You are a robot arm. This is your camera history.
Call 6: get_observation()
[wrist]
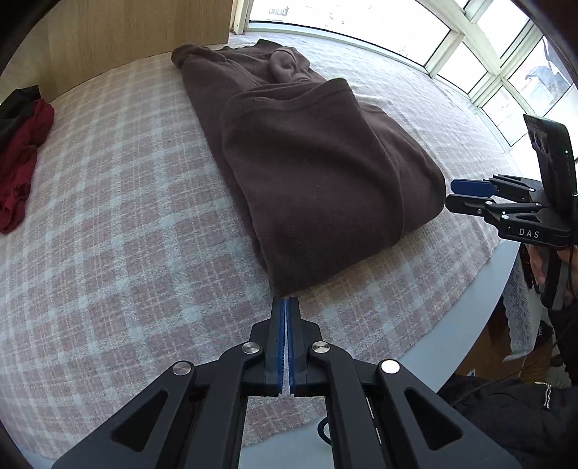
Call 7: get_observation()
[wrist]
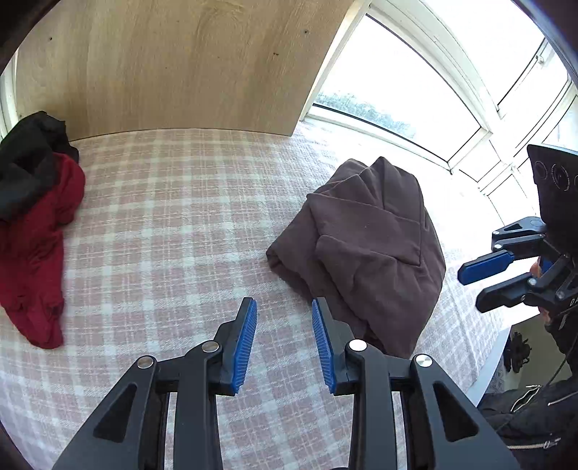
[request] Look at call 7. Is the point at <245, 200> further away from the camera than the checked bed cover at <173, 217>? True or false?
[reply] true
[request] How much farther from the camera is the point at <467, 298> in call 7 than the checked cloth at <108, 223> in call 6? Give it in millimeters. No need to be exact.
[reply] 350 millimetres
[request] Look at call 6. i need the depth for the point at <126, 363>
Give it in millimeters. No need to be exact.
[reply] 114 millimetres
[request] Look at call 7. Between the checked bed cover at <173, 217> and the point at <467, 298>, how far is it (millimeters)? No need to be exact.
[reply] 781 millimetres
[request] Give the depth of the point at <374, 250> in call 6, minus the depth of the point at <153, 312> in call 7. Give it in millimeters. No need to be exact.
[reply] -86 millimetres
